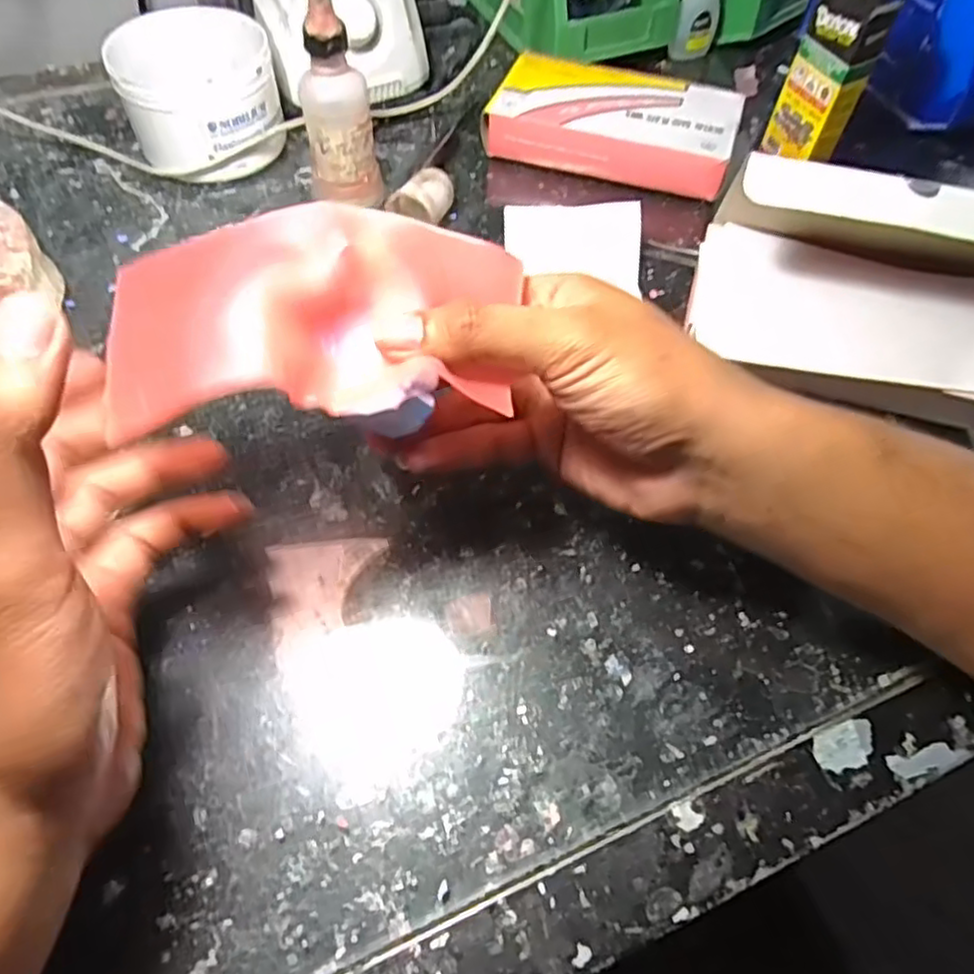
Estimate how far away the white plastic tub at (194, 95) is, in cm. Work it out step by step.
Edges: (112, 84), (278, 85)
Actual span ~ 10.1 cm
Span in the image = sqrt((278 - 112)**2 + (85 - 84)**2) = 166 px
Focal length ~ 680 px
Depth = focal length * actual span / span in the image = 680 * 10.1 / 166 = 41.4 cm
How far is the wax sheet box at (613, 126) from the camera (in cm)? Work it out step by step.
Edges: (488, 101), (732, 152)
Actual span ~ 16.3 cm
Span in the image = sqrt((732 - 488)**2 + (152 - 101)**2) = 249 px
Depth = focal length * actual span / span in the image = 680 * 16.3 / 249 = 44.5 cm
